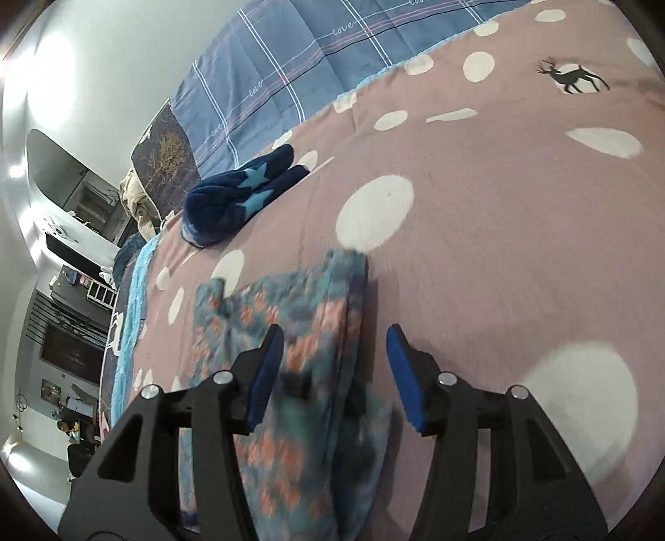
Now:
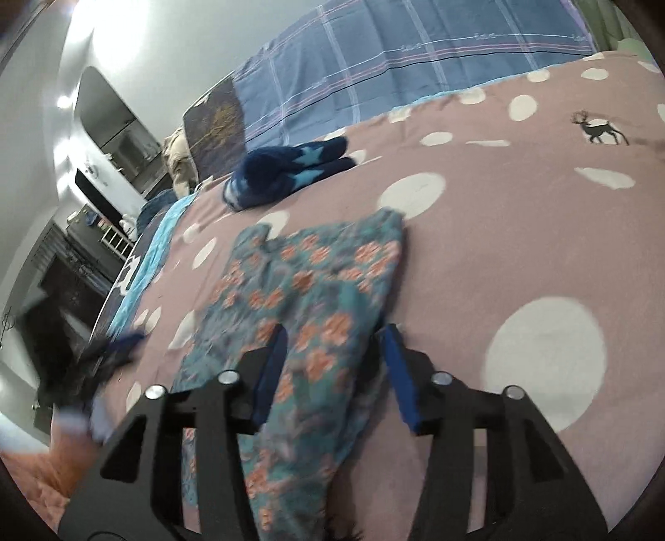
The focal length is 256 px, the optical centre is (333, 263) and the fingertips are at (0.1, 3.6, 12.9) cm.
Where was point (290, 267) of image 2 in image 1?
[251, 336]
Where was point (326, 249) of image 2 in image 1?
[275, 309]
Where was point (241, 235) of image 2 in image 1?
[198, 293]
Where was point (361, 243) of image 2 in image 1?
[317, 302]
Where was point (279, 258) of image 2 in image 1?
[238, 324]
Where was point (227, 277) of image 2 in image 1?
[195, 347]
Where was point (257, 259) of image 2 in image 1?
[218, 326]
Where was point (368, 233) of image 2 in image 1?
[323, 285]
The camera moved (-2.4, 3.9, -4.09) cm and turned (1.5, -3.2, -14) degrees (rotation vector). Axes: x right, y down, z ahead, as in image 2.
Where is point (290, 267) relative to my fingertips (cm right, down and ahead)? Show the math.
In image 1: (251, 336)
Lens distortion: small
Without the rotation = (251, 336) rotated by (-1.5, 3.2, 14) degrees = (250, 322)
Shift in y = 322 − 267 = 55 px
Pixels from centre = 322 − 263 = 59 px
Depth = (focal length × move down − pixels from centre × move ahead) ÷ shift = (256 × 3.9 − 59 × (-4.09)) ÷ 55 = (998.4 − (-241.31)) ÷ 55 = 1239.71 ÷ 55 = 22.5 cm
Right of the camera = (x − centre x) × depth ÷ focal length = (290 − 333) × 22.5 ÷ 256 = -3.8 cm
Down from the camera = (y − centre y) × depth ÷ focal length = (267 − 263) × 22.5 ÷ 256 = 0.4 cm
From the fingertips = (right, down, depth) − fingertips = (-3.8, 0.4, 22.5) − (0.1, 3.6, 12.9) = (-3.9, -3.2, 9.6) cm
If I closed now, would that point be between the fingertips? no
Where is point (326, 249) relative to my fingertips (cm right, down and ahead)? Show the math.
In image 1: (275, 309)
Lens distortion: small
Without the rotation = (275, 309) rotated by (-1.5, 3.2, 14) degrees = (279, 302)
Shift in y = 302 − 249 = 53 px
Pixels from centre = 302 − 263 = 39 px
Depth = (focal length × move down − pixels from centre × move ahead) ÷ shift = (256 × 3.9 − 39 × (-4.09)) ÷ 53 = (998.4 − (-159.51)) ÷ 53 = 1157.91 ÷ 53 = 21.8 cm
Right of the camera = (x − centre x) × depth ÷ focal length = (326 − 333) × 21.8 ÷ 256 = -0.6 cm
Down from the camera = (y − centre y) × depth ÷ focal length = (249 − 263) × 21.8 ÷ 256 = -1.2 cm
From the fingertips = (right, down, depth) − fingertips = (-0.6, -1.2, 21.8) − (0.1, 3.6, 12.9) = (-0.7, -4.8, 8.9) cm
If I closed now, would that point be between the fingertips? no
